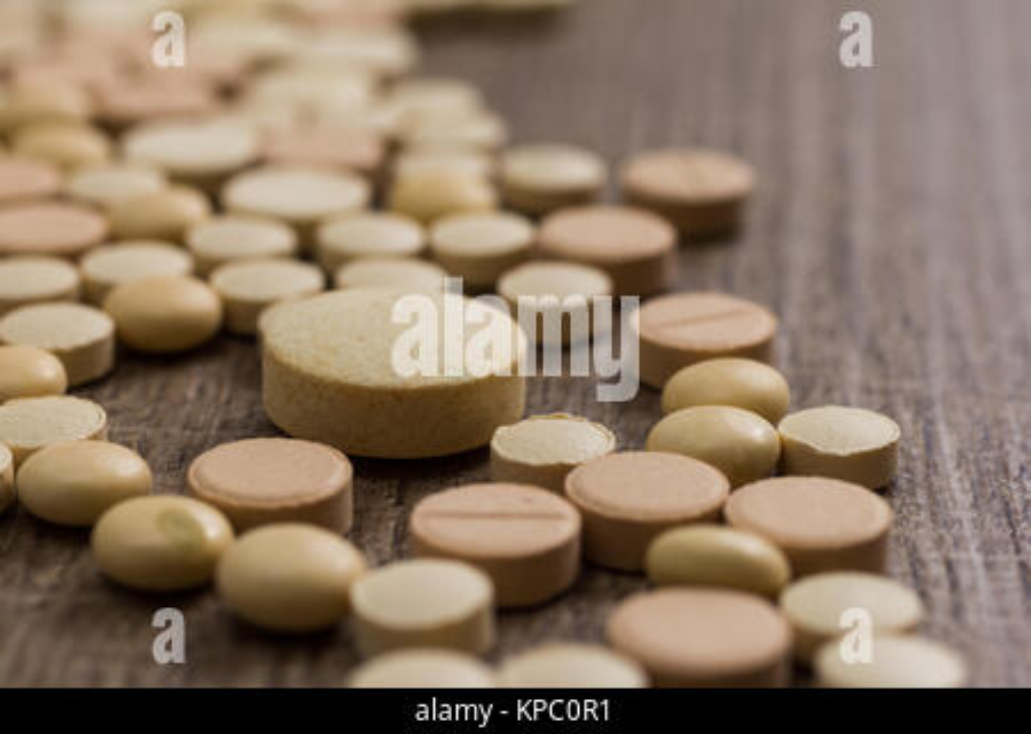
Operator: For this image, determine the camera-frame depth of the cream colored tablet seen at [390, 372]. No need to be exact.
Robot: 5 in
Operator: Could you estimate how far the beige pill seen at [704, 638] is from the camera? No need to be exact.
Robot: 4 in
